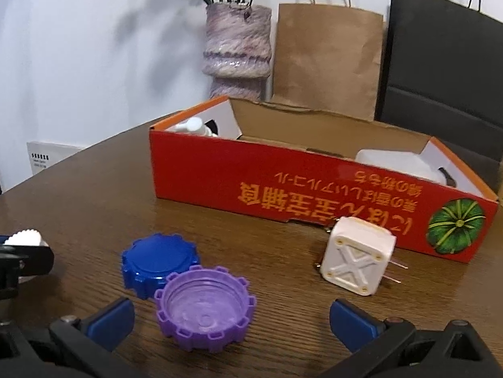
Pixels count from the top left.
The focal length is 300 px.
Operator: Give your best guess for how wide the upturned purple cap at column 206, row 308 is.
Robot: Around 5.2 centimetres across.
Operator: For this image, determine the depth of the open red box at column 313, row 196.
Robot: The camera is 23.9 centimetres from the open red box at column 313, row 196.
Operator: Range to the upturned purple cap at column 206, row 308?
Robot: 15.4 centimetres or so.
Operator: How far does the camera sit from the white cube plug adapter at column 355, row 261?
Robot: The white cube plug adapter at column 355, row 261 sits about 18.4 centimetres away.
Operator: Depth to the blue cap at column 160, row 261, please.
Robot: 18.6 centimetres, roughly.
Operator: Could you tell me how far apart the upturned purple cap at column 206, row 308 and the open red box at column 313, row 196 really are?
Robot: The distance is about 13.5 centimetres.
